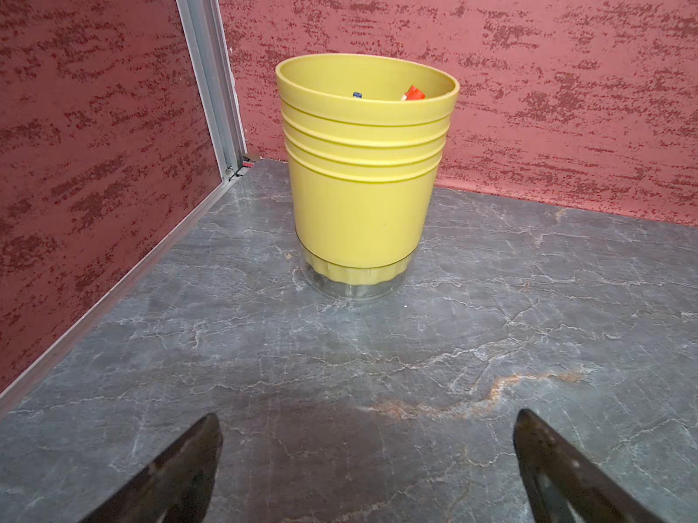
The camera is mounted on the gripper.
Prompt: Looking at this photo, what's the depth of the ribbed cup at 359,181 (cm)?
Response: About 17.5 centimeters from the camera.

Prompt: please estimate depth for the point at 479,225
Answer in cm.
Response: 34.6 centimeters from the camera.

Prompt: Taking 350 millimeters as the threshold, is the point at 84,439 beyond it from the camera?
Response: No.

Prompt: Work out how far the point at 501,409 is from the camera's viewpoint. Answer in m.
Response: Close to 0.197 meters.

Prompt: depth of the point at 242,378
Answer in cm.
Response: Maybe 20.9 centimeters.

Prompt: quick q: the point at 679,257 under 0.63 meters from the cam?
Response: Yes.

